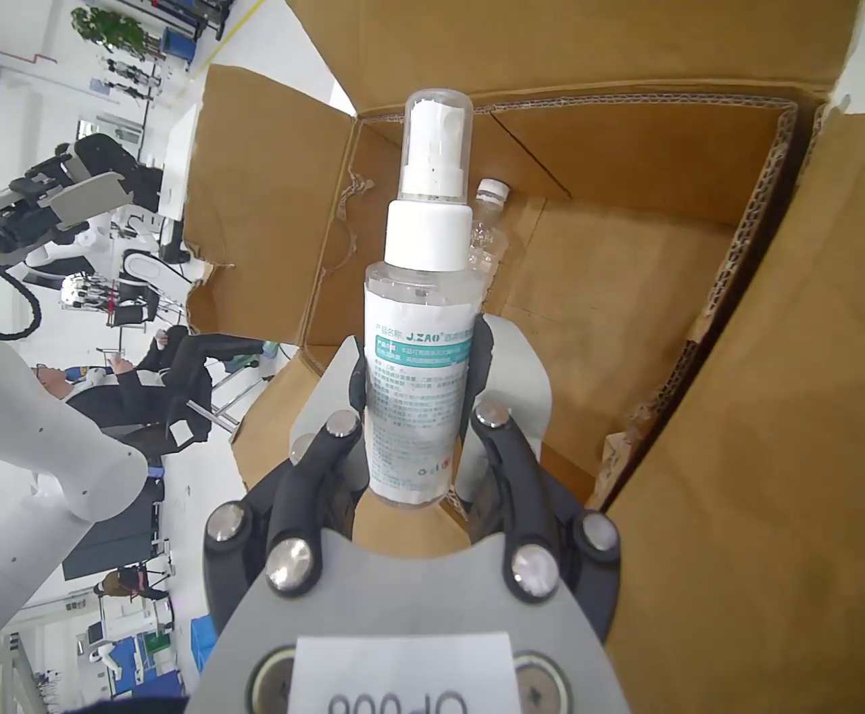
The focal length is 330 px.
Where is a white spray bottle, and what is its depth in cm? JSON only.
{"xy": [422, 326], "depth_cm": 10.2}
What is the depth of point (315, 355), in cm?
33.7
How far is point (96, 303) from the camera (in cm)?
434.5
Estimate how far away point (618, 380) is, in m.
0.263
